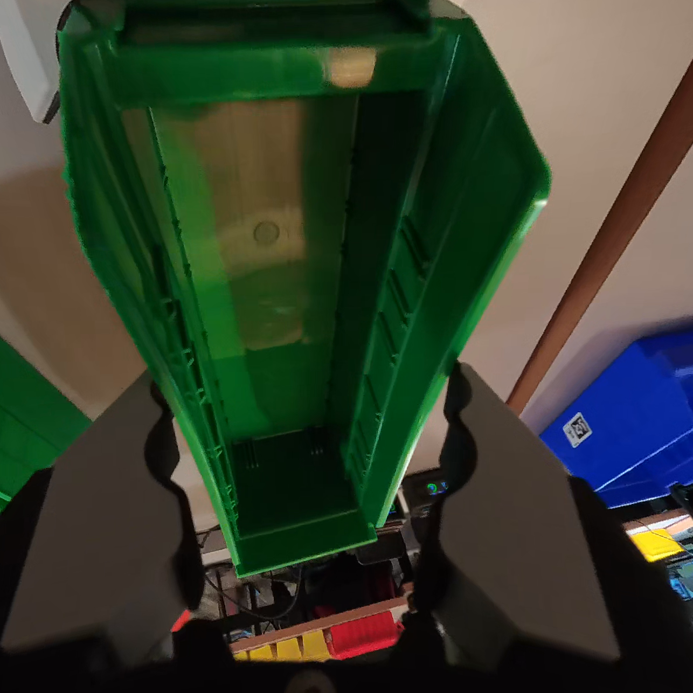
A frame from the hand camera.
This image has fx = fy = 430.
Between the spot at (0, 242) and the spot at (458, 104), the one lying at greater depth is the spot at (0, 242).
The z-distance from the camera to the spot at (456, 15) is 4.9 inches.
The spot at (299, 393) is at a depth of 12.2 inches.
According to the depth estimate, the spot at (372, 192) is 7.3 inches from the camera.
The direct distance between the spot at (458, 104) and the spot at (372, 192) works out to 2.3 inches.
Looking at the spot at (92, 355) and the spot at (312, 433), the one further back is the spot at (312, 433).
